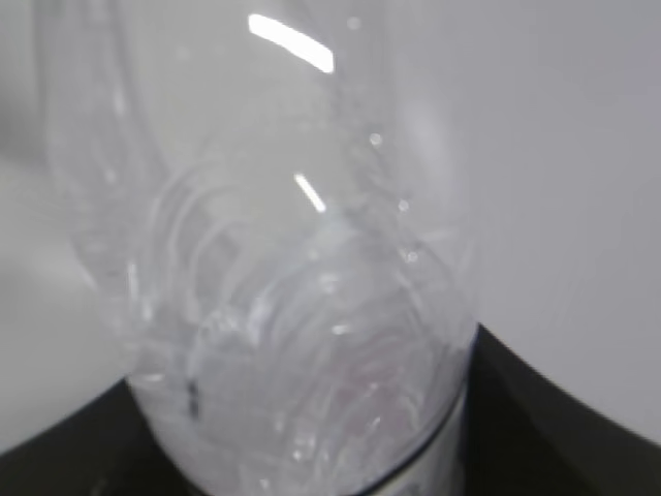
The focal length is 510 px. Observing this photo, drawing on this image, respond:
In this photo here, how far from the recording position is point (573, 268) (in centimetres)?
28.0

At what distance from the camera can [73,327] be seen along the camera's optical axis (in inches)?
9.31

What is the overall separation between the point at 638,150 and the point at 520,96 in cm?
6.7

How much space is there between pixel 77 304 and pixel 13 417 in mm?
53

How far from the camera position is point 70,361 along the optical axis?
23.4 centimetres

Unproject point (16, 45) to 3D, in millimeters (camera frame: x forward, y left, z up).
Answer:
(224, 139, 80)

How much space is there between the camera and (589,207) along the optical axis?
0.28 meters

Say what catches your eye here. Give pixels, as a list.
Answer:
- bottle (300,311)

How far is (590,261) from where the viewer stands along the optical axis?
0.28m

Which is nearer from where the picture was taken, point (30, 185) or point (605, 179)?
point (30, 185)

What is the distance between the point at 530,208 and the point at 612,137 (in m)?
0.06

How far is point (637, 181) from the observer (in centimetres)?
26.7

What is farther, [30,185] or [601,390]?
[601,390]

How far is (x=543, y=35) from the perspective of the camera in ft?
0.94

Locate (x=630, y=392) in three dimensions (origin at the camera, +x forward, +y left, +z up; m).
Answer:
(0.265, -0.154, -0.085)

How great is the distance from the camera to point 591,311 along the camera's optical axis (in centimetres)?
27.5

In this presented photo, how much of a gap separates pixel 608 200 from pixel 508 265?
0.202 feet

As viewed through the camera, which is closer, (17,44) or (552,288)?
(17,44)
